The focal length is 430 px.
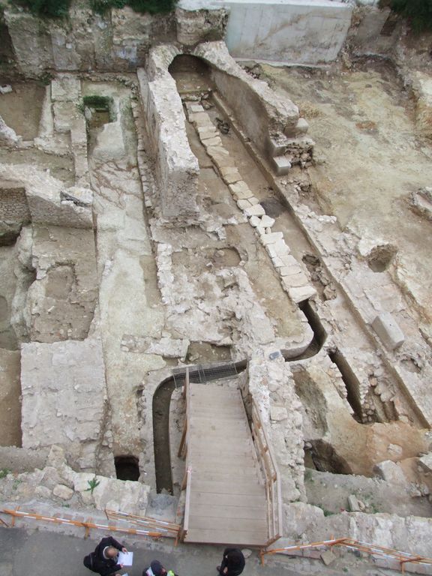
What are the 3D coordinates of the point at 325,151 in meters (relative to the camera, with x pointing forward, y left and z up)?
(9.90, -2.55, 3.16)

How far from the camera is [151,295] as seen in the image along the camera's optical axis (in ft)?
23.4

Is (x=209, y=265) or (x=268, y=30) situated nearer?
(x=209, y=265)

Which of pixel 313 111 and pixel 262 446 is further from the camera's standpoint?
pixel 313 111

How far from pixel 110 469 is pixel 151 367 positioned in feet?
4.99

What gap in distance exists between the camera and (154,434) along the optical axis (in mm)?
6008

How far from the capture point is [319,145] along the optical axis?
32.9ft

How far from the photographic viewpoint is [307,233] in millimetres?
8414

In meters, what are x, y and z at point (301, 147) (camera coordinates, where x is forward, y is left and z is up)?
(9.41, -1.88, 3.10)

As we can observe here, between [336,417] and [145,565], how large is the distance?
3371 mm

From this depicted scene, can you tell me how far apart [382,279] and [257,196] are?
3189 millimetres

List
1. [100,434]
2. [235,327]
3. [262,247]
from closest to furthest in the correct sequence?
[100,434], [235,327], [262,247]

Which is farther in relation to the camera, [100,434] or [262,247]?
[262,247]

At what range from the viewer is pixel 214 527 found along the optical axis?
4.04 m

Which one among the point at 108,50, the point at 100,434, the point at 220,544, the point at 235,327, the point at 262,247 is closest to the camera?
the point at 220,544

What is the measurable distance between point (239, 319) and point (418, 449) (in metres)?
3.11

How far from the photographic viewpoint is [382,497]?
5.14 meters

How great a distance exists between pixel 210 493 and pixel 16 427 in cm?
264

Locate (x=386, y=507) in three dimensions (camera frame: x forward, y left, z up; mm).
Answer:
(5062, -2023, -2601)

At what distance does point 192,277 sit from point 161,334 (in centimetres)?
131

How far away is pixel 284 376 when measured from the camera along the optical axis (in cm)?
555

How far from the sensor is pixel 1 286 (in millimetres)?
7613

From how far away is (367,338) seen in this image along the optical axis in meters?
7.14
